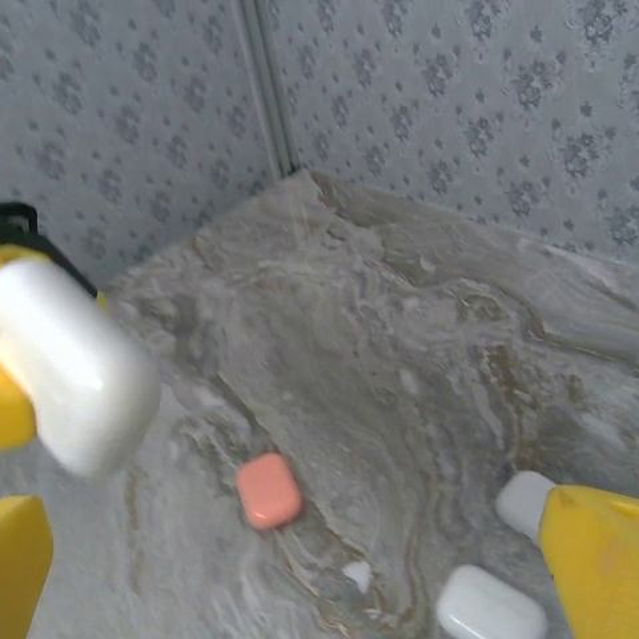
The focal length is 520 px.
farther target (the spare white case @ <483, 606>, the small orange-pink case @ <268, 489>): small orange-pink case
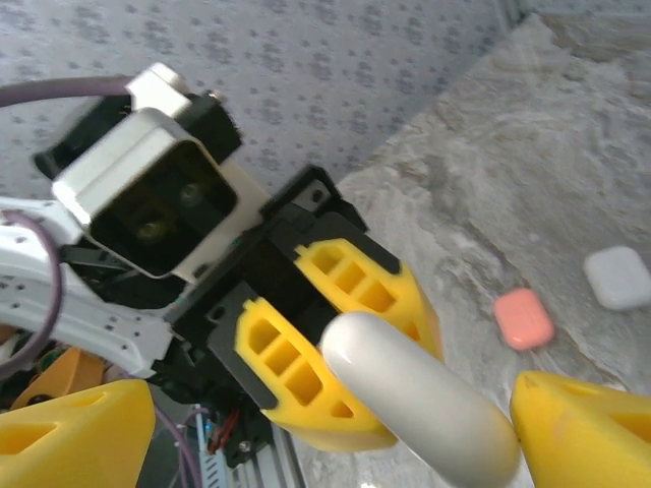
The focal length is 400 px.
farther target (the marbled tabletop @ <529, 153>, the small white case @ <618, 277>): marbled tabletop
